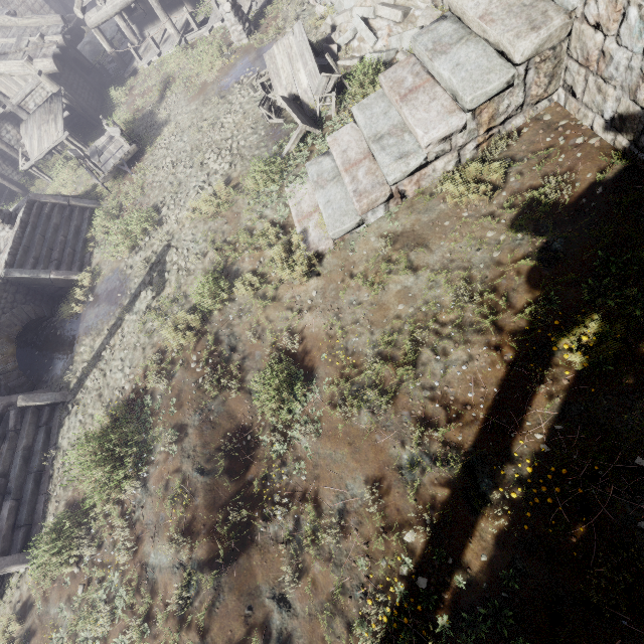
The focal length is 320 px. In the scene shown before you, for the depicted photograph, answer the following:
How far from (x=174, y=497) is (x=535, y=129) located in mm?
9206

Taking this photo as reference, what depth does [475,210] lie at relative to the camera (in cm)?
550

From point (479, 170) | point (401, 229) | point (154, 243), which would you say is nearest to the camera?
point (479, 170)

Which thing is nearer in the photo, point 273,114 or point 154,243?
point 273,114

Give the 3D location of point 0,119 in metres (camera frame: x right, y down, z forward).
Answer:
(-16.07, -10.13, 16.09)

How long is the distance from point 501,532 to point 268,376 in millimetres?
4375

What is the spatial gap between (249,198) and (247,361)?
444cm

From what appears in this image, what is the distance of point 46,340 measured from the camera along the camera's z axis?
1055 cm

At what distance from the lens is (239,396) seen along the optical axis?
6.98 meters

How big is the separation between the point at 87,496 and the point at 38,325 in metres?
7.49

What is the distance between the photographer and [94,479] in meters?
6.77

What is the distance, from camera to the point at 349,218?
21.5 feet

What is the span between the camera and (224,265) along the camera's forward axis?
8164 millimetres

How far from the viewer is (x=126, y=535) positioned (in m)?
6.27

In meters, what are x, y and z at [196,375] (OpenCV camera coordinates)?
(-2.83, 1.22, 7.28)

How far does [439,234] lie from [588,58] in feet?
9.49

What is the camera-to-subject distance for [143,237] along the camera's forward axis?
33.6 feet

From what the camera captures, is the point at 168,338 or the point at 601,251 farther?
the point at 168,338

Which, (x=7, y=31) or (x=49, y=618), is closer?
(x=49, y=618)

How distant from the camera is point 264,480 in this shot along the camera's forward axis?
19.6 feet

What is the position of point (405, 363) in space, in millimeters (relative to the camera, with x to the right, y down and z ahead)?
(1414, 711, 5484)

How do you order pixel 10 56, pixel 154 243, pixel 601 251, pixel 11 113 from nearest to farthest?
pixel 601 251
pixel 154 243
pixel 10 56
pixel 11 113

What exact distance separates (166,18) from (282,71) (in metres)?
10.5
